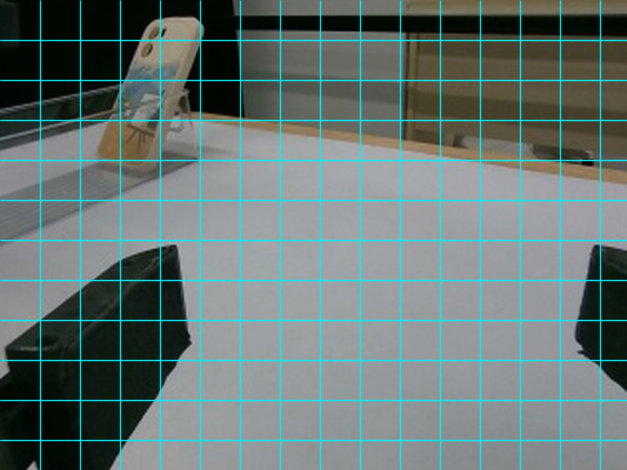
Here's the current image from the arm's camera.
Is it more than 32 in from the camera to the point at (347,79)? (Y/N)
Y.
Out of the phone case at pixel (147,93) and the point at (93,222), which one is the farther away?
The phone case at pixel (147,93).
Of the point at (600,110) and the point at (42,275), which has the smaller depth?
The point at (42,275).
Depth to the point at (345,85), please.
62.2 in.
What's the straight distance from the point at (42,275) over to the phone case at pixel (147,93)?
8.9 in.
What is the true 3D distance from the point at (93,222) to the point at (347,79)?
53.9 in.
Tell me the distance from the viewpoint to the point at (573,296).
9.3 in.
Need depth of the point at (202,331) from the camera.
9.1 in.
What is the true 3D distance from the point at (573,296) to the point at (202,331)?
8.3 in.
